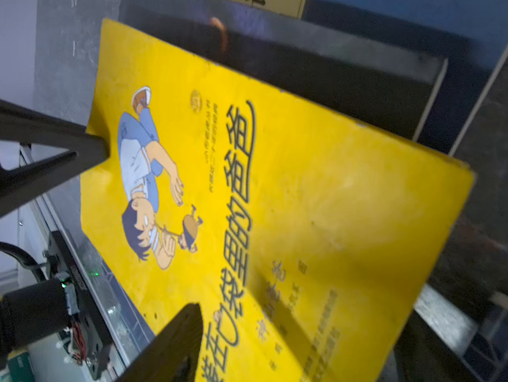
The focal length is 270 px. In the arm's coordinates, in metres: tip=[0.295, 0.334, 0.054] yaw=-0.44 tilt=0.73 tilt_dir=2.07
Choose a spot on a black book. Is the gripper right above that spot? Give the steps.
Black book: at (323, 65)
Going straight down, the gripper lands at: (294, 321)
Error right in the image ≈ 0.003 m
Error up in the image ≈ 0.083 m
Image right, in the arm's axes = (cos(yaw), sin(yaw)) = (cos(-0.44), sin(-0.44)) = (0.905, -0.426)
Image up, in the arm's axes = (-sin(yaw), cos(yaw)) = (0.426, 0.905)
Move = error right × image right + error up × image up = 0.003 × (0.905, -0.426) + 0.083 × (0.426, 0.905) = (0.038, 0.074) m
Goal = tip + move = (0.295, 0.334) + (0.038, 0.074) = (0.333, 0.408) m
Length of the move = √(0.038² + 0.074²) = 0.083 m
Lined up (within 0.02 m)? 0.083 ≥ 0.02, so no
